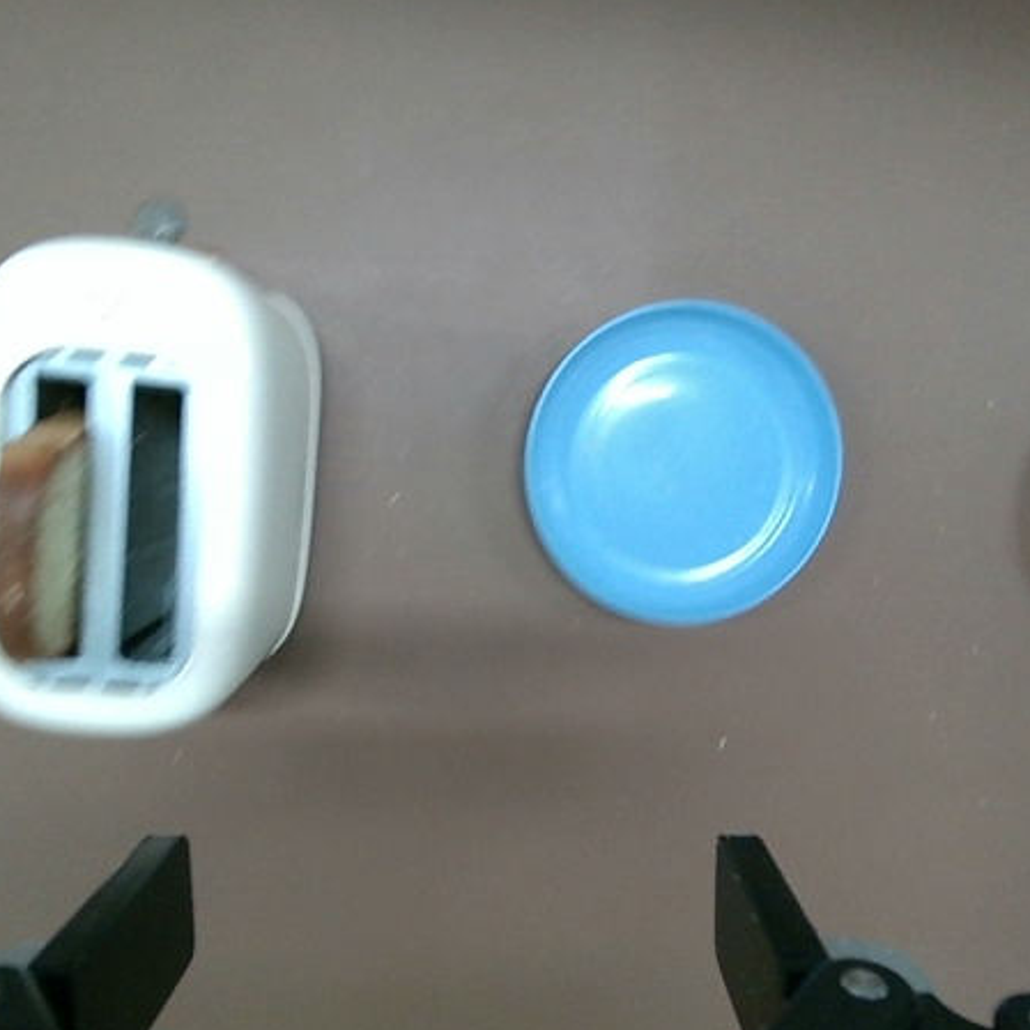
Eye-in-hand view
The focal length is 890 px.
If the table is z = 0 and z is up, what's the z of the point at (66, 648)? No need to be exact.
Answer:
6 in
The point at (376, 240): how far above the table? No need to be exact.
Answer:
0 in
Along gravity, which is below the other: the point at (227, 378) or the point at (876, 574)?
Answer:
the point at (876, 574)
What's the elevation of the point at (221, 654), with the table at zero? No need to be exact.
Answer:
6 in
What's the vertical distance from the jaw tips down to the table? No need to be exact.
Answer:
16 in
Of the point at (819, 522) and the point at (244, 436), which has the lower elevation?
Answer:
the point at (819, 522)
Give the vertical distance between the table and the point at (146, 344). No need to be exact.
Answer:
6 in
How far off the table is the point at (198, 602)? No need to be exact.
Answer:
6 in
